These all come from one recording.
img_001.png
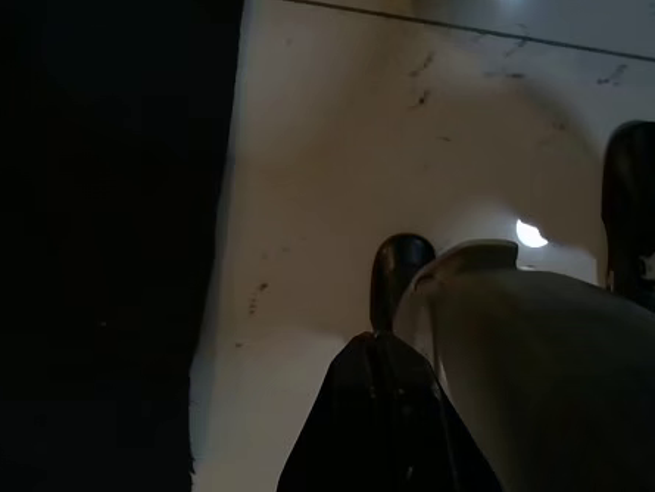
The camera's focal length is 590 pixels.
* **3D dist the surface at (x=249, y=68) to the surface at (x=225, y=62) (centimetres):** 2.2
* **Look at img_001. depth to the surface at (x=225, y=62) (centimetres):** 54.2
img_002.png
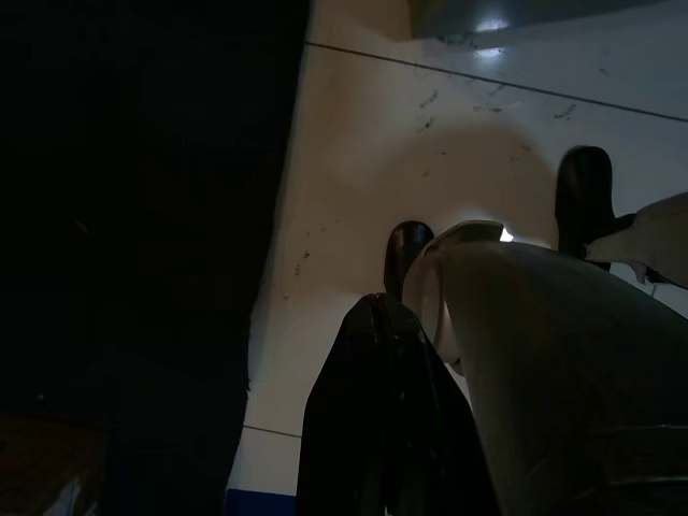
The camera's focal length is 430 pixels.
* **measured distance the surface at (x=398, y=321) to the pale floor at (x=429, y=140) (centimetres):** 52.7
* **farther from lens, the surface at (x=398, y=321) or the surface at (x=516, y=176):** surface at (x=516, y=176)
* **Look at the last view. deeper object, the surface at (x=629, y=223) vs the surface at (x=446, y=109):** surface at (x=446, y=109)
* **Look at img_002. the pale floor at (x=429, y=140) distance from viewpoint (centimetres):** 57.1
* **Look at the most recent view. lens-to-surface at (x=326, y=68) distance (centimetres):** 53.9
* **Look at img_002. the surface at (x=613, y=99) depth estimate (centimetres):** 55.2
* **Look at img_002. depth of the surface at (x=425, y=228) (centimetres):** 58.0
